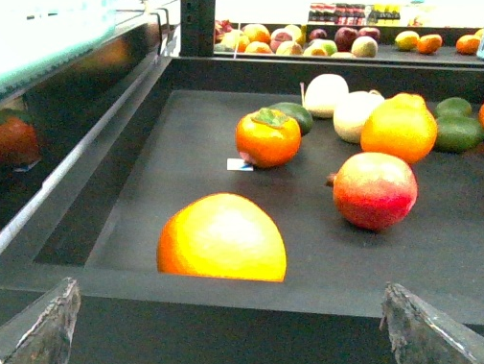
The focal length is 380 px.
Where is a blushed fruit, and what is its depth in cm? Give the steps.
Pixel: (220, 239)
Endpoints: (162, 231), (283, 240)
Apparent size = √((283 − 162)² + (240 − 231)²) = 121 px
Physical size ≈ 8.7 cm
Depth = focal length × physical size / apparent size = 380 × 8.7 / 121 = 27.3 cm
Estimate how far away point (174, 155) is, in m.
0.574
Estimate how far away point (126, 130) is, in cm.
47.6
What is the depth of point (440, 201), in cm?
46.0
